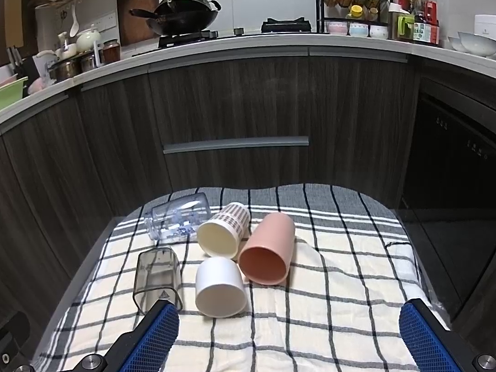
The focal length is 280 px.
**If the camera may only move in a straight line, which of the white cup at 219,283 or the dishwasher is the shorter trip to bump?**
The white cup

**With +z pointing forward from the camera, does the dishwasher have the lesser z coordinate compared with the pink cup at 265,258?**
No

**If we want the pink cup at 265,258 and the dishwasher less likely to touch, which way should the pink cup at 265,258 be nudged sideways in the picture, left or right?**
Left

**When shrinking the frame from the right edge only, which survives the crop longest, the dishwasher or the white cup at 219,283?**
The white cup

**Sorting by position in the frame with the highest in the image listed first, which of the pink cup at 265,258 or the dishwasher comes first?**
The dishwasher

